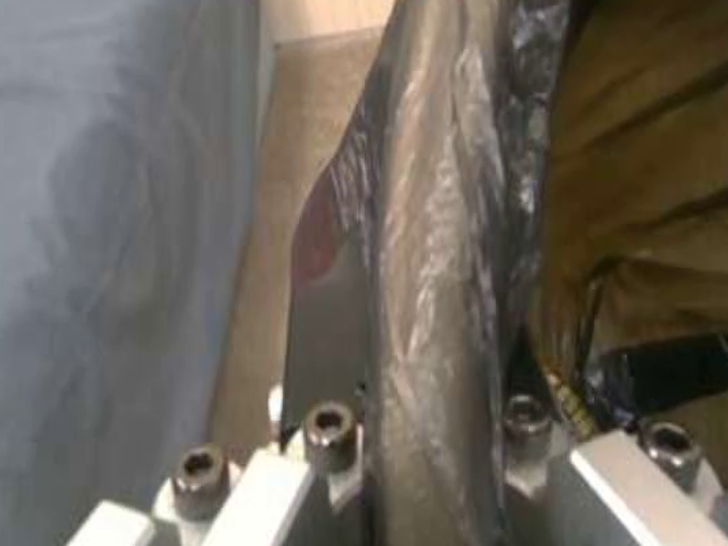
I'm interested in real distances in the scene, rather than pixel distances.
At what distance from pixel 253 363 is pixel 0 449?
376mm

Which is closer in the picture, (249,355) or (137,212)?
(137,212)

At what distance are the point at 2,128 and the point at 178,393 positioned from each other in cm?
17.5

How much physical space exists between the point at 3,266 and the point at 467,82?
1.045 feet

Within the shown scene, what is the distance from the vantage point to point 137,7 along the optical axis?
487 millimetres

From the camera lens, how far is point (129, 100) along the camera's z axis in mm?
443

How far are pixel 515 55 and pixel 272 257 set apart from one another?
64.8 centimetres

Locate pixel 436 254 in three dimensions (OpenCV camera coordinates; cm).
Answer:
(1.1, -0.2, 10.4)

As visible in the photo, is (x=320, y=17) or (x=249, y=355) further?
(x=320, y=17)

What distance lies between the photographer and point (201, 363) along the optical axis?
0.502 metres

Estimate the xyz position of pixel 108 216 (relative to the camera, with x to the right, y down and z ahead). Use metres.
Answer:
(-0.157, -0.026, 0.399)

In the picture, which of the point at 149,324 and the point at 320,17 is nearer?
the point at 149,324

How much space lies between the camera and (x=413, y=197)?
0.107m

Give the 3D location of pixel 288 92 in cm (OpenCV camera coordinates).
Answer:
(-10.2, -18.1, 88.6)

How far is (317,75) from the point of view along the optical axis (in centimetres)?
89.3

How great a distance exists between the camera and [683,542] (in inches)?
3.03

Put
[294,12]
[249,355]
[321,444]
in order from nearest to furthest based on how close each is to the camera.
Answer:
1. [321,444]
2. [249,355]
3. [294,12]

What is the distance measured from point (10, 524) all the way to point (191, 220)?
23.1 cm

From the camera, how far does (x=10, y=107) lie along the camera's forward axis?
1.408 ft

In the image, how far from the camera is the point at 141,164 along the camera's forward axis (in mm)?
438

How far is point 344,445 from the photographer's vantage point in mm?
105

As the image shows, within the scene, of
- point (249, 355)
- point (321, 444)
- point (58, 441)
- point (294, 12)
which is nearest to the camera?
point (321, 444)
